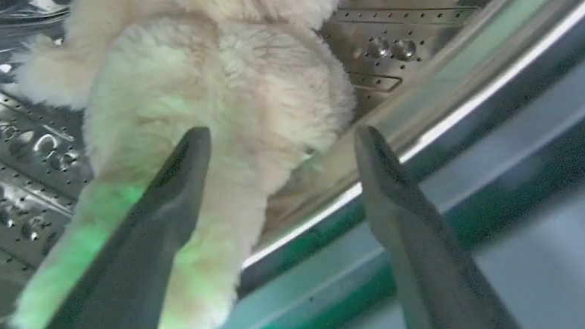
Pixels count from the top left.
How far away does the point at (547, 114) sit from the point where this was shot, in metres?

Around 0.099m.

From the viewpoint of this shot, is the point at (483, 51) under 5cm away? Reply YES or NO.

NO

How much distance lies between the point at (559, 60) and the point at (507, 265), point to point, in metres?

About 0.059m, straight-line.

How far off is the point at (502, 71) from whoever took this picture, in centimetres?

Maybe 10.6cm.

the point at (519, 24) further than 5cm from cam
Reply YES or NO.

YES

